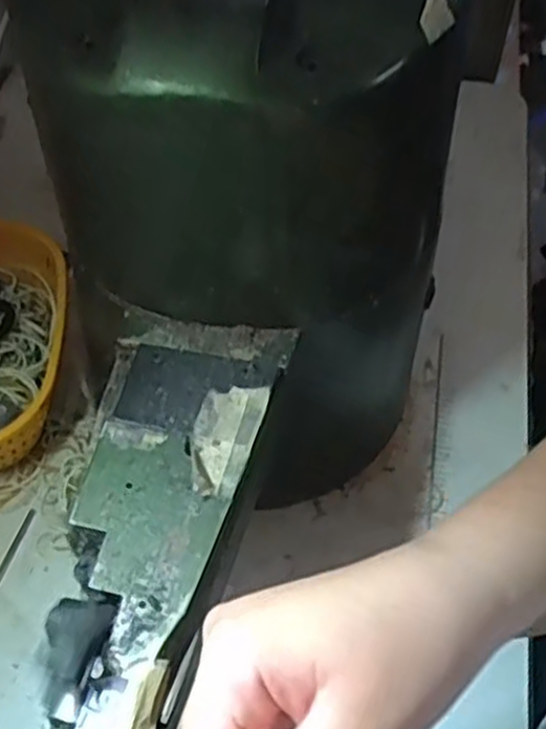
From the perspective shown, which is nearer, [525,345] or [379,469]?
[379,469]

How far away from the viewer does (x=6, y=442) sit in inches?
19.16

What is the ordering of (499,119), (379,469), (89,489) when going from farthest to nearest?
(499,119)
(379,469)
(89,489)

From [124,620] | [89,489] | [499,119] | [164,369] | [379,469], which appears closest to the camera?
[124,620]

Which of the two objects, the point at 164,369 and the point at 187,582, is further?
the point at 164,369

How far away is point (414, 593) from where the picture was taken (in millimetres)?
250

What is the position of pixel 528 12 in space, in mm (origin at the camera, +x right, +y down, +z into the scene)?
(478, -661, 1541)

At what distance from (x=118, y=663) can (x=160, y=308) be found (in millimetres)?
169

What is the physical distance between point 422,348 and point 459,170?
0.619 ft

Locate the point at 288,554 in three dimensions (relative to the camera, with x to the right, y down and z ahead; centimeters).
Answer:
(1.0, 12.4, 51.3)

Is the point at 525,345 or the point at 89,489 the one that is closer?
the point at 89,489

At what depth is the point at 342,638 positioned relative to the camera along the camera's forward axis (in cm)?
23.9

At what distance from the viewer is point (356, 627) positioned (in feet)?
0.79

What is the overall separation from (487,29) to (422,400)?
1.252 feet

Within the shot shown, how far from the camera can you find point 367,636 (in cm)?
23.9

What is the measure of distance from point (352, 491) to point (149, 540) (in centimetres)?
24.1

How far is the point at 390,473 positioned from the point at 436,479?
0.03 meters

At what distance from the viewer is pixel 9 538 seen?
1.684 feet

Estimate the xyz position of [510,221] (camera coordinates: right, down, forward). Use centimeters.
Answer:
(20.1, -12.0, 68.9)

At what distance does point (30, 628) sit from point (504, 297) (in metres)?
0.43

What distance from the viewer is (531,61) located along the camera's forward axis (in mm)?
1533

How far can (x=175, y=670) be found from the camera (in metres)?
0.30

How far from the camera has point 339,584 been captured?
0.26 metres
